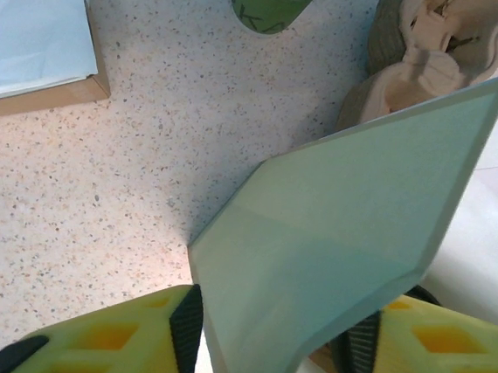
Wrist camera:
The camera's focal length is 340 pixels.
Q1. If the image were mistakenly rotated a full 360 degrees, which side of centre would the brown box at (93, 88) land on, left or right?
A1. Left.

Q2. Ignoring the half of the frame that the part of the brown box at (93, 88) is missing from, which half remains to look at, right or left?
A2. Left.

